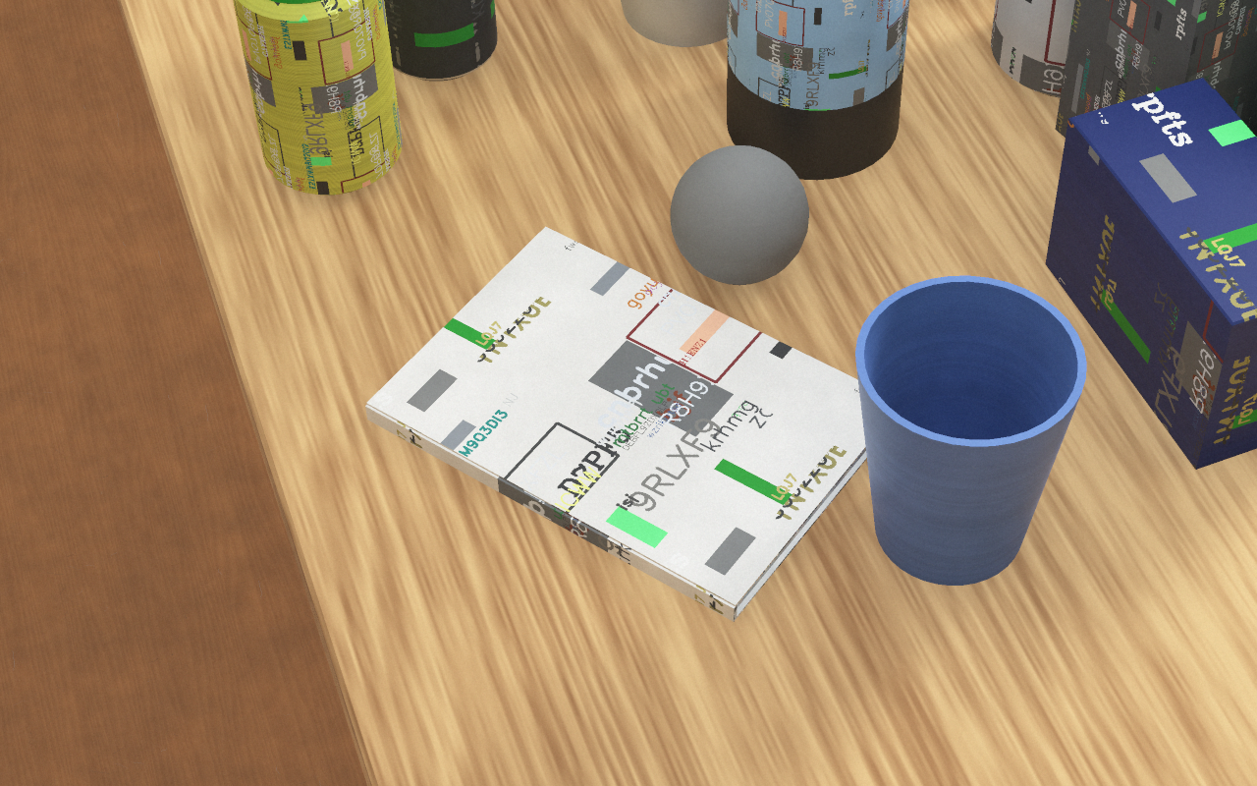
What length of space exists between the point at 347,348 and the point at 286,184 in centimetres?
9.5

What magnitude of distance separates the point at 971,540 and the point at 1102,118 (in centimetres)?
18.5

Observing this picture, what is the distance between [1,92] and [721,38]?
5.065ft

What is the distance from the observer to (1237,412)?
34.24 inches

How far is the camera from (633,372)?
91.6cm

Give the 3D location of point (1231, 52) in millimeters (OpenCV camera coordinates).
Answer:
(242, -137, 929)

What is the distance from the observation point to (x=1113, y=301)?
35.90 inches

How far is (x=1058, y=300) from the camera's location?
3.114 ft

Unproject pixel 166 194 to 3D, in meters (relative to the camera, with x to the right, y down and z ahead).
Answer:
(-0.463, -0.199, 2.321)

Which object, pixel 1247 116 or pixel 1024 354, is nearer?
pixel 1024 354

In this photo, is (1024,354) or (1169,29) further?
(1169,29)

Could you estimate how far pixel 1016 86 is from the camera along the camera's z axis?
3.397 feet

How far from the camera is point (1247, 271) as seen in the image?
84.3cm

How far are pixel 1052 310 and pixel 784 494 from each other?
127 mm

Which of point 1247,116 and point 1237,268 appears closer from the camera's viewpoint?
point 1237,268

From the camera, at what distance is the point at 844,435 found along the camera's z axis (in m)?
0.89

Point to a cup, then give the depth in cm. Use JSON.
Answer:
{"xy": [964, 389], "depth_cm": 86.0}

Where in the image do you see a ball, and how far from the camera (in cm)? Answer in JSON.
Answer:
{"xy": [739, 215], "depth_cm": 91.7}

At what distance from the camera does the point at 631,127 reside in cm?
102.4
